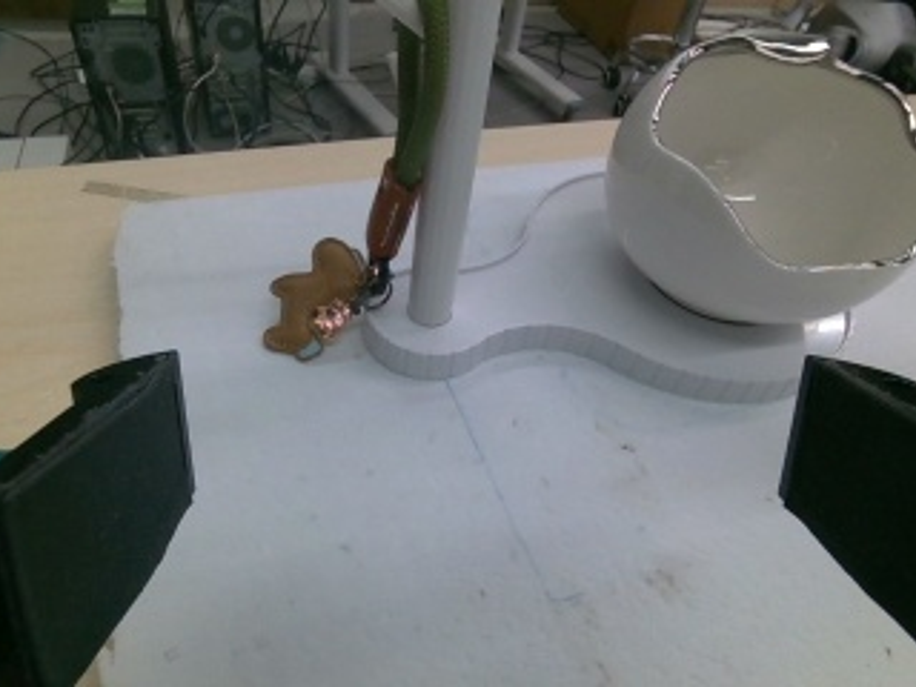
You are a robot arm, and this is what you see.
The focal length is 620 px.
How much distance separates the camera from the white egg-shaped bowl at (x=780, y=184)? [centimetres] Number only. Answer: 31.5
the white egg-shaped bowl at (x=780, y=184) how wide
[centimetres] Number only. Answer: 12.6
